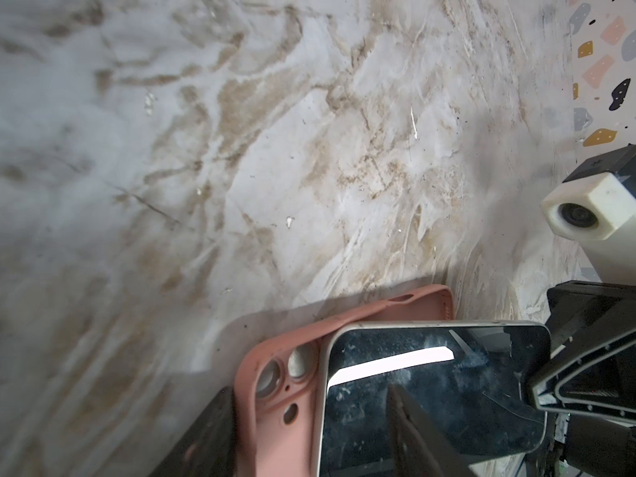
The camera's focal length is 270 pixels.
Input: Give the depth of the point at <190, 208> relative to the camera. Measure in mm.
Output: about 90 mm
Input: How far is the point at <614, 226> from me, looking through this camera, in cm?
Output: about 15.2 cm
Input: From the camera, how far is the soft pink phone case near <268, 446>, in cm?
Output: about 9.8 cm
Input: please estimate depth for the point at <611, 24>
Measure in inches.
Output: about 18.3 in
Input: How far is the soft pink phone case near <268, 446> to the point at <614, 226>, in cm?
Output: about 20.7 cm
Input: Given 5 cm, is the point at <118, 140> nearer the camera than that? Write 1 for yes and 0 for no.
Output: 0
